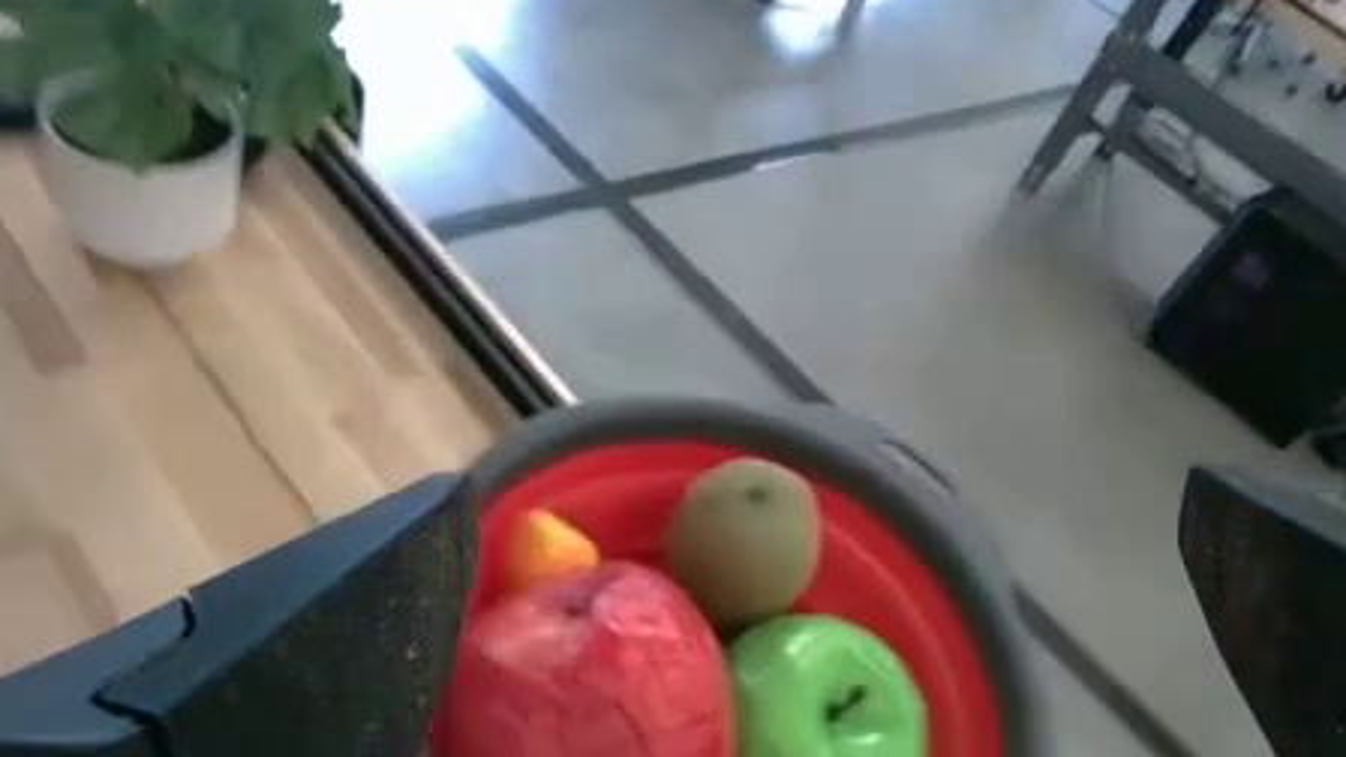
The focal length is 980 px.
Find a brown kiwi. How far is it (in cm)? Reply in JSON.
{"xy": [746, 527], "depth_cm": 30.8}
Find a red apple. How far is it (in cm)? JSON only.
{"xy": [584, 722], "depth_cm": 22.8}
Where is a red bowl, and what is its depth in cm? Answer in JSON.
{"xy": [611, 485], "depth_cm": 34.1}
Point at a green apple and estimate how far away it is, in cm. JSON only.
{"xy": [833, 716], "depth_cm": 29.1}
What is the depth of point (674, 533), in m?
0.321
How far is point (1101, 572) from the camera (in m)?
1.960
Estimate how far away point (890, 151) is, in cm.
289.4
